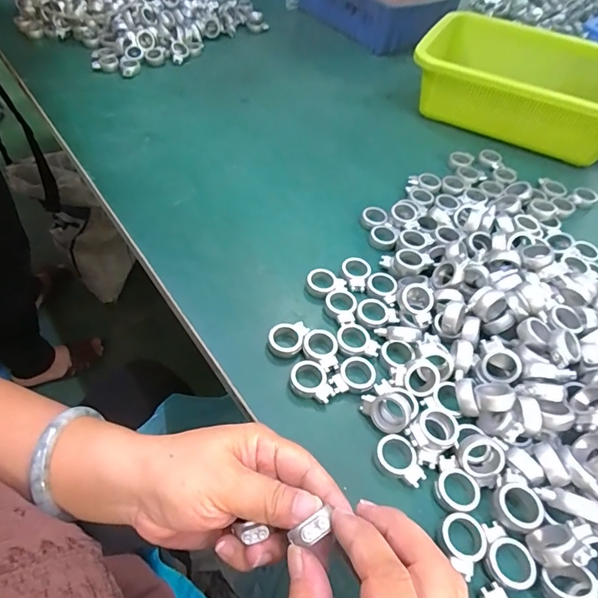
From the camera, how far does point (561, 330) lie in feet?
1.032

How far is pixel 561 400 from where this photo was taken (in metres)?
0.288

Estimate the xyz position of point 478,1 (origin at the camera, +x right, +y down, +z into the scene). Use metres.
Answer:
(0.332, -0.553, 0.823)

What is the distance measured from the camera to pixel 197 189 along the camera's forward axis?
0.433 m

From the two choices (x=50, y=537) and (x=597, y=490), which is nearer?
(x=50, y=537)

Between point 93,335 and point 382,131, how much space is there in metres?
0.910

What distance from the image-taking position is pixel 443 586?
17.6 cm

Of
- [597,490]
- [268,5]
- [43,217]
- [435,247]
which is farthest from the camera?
[43,217]

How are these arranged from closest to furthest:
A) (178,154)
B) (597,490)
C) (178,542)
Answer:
(178,542) → (597,490) → (178,154)

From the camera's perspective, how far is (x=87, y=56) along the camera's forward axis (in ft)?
1.871

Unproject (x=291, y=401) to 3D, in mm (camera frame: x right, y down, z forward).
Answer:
(-6, 74, 297)

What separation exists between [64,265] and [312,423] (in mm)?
1160

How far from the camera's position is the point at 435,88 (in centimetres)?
52.4

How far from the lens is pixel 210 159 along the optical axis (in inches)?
18.22

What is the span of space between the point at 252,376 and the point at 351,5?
65.2 cm

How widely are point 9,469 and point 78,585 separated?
0.087 metres

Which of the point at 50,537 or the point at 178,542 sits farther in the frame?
the point at 178,542

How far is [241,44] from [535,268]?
553 mm

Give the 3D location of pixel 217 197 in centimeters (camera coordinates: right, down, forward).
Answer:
(-8.5, -10.3, 42.8)

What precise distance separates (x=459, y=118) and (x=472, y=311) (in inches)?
12.67

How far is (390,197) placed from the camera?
45.7cm

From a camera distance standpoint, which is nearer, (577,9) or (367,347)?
(367,347)

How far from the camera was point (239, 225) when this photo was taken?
408 mm
